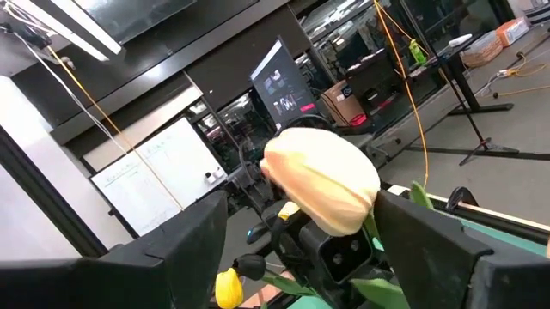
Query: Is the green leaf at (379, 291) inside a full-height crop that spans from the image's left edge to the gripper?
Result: no
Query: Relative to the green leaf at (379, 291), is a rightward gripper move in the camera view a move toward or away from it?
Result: toward
